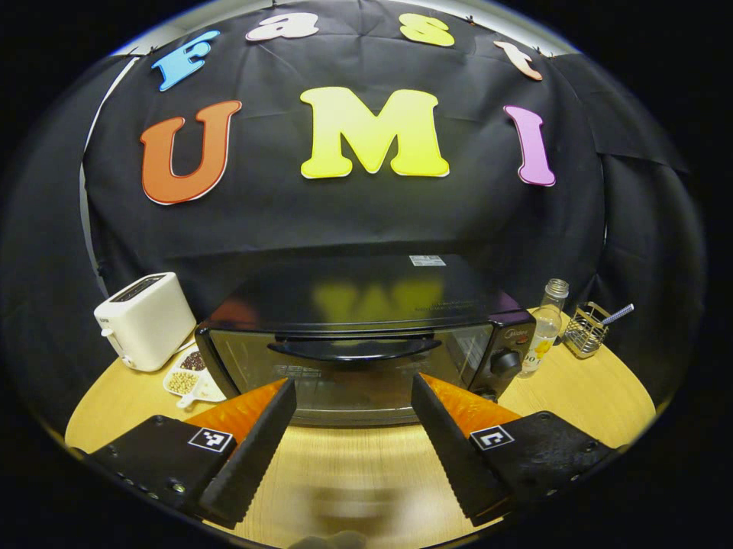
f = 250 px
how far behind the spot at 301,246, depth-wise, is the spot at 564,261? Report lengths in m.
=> 0.092m
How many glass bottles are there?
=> One
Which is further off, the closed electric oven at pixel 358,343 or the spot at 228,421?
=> The closed electric oven at pixel 358,343
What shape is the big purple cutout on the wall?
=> It is shaped like the capital letter I.
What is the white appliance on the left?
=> A toaster
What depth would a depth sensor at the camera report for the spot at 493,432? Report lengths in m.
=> 0.065m
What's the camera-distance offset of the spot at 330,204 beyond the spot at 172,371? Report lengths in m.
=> 0.203m
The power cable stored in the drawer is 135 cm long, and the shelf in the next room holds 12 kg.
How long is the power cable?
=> 135 cm
